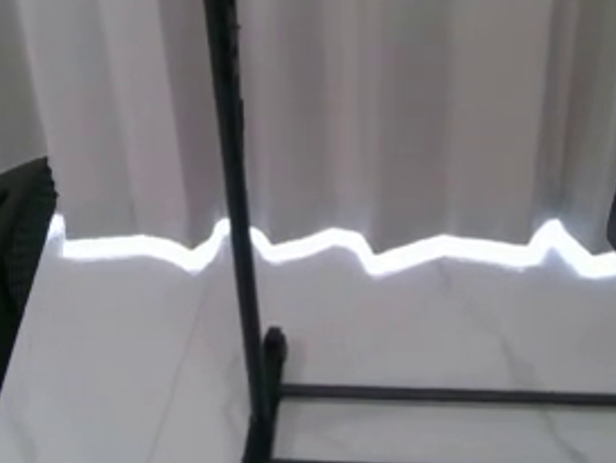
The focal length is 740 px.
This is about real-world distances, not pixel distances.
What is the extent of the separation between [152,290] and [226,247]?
165mm

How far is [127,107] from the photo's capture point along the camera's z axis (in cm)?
124.2

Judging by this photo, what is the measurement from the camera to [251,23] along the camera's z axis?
46.33 inches

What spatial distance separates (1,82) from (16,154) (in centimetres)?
13.4

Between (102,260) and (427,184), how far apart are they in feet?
2.009

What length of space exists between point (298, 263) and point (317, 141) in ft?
0.753

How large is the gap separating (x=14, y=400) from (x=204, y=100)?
567 millimetres

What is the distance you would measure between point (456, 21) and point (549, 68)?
0.166 m

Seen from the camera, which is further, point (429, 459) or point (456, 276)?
point (456, 276)

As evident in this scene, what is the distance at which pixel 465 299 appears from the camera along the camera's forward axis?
1.274m

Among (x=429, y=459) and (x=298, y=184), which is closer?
(x=429, y=459)

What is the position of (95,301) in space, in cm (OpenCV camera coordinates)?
(-37.1, 12.2, 127.3)

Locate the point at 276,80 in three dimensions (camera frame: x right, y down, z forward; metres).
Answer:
(-0.053, -0.253, 1.218)

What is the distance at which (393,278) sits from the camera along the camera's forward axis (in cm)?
131.1

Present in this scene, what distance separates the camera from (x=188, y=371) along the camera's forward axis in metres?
1.139

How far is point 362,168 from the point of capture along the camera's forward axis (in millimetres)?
1261

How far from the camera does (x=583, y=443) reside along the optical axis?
40.26 inches

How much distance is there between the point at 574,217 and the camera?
4.254ft

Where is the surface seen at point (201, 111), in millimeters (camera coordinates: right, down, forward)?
(-183, -206, 1252)

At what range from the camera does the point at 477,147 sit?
4.064ft

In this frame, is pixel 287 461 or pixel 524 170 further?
pixel 524 170
